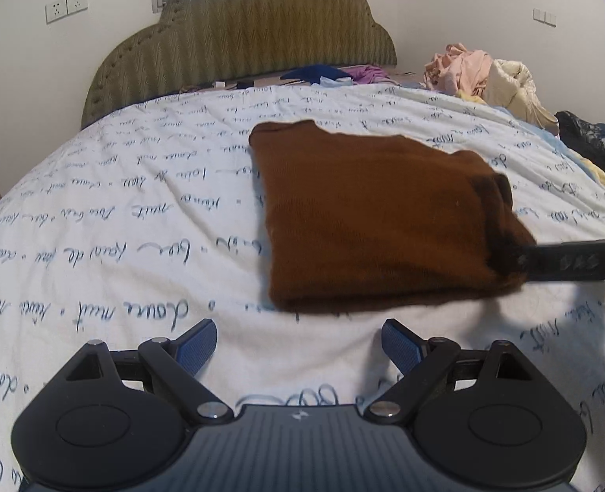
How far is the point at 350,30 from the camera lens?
1.469 m

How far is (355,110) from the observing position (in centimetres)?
48.9

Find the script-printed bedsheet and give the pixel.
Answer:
[125, 226]

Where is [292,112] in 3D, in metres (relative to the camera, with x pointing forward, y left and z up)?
(0.477, 0.018, 0.232)

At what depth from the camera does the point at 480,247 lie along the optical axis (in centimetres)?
17.4

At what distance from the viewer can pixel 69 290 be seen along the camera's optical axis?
0.175 m

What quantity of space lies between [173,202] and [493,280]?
0.284 m

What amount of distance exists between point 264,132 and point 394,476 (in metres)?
0.374

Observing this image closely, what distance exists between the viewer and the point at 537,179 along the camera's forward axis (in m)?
0.302

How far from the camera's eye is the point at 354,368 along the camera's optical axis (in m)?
0.146

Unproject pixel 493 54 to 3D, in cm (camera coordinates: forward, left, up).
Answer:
(138.0, -131.6, 132.4)

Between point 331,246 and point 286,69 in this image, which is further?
point 286,69

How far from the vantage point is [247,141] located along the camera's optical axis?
38.7 centimetres

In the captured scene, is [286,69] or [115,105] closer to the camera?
[115,105]

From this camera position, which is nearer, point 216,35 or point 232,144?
point 232,144

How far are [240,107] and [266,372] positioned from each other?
508 millimetres

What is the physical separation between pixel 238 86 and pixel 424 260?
104.9 centimetres

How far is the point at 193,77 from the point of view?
1.040m
